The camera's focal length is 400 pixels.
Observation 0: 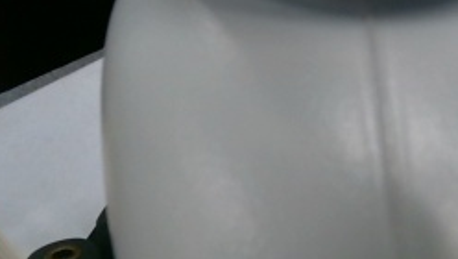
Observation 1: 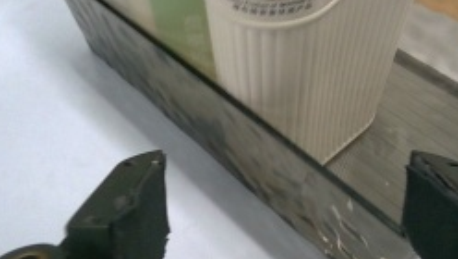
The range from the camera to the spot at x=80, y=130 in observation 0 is 0.456 m.
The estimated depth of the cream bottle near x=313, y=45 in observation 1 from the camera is 0.147 m.
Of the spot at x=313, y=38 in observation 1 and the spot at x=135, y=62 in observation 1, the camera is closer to the spot at x=313, y=38 in observation 1.
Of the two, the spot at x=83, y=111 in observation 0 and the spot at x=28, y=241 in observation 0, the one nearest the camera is the spot at x=28, y=241 in observation 0.
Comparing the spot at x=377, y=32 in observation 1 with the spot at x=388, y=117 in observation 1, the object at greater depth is the spot at x=388, y=117 in observation 1.
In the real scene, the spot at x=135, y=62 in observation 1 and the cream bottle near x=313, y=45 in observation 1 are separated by 0.122 m, point to point.
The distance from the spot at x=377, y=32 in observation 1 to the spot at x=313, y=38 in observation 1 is 0.045 m.
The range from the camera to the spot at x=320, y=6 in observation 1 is 0.135 m.
